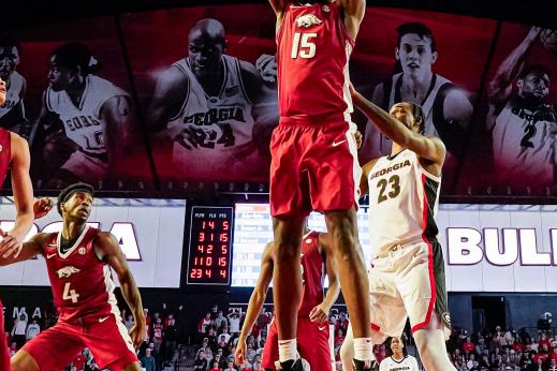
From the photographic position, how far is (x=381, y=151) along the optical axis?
23.3 meters

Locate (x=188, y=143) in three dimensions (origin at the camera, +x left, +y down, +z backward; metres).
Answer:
(2.67, -1.27, -23.43)

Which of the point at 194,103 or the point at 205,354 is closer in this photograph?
the point at 205,354

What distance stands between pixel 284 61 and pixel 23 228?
1848mm

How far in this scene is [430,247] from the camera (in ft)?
16.6

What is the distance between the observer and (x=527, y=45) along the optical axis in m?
23.6

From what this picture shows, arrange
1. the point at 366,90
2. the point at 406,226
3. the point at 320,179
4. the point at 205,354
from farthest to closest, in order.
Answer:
the point at 366,90, the point at 205,354, the point at 406,226, the point at 320,179

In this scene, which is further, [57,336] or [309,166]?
[57,336]

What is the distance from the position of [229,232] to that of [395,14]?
864 cm

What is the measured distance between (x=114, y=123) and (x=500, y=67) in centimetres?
1189

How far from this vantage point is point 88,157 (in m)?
23.4

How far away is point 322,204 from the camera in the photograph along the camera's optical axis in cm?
397

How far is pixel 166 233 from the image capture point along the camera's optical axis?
22604 mm

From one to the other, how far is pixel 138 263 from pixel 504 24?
43.2 feet

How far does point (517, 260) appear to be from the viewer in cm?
2238

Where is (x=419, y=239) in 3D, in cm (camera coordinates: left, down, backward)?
(-93, 36, -511)

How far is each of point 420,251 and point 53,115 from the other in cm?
2029

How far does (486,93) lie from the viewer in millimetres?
23484

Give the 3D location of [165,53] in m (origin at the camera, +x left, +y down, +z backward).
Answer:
(3.45, -4.08, -24.13)

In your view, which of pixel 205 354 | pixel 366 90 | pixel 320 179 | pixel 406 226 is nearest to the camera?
pixel 320 179

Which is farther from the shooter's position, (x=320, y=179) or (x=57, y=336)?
(x=57, y=336)

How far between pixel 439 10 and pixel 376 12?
1.99m

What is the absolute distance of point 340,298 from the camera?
2231 cm
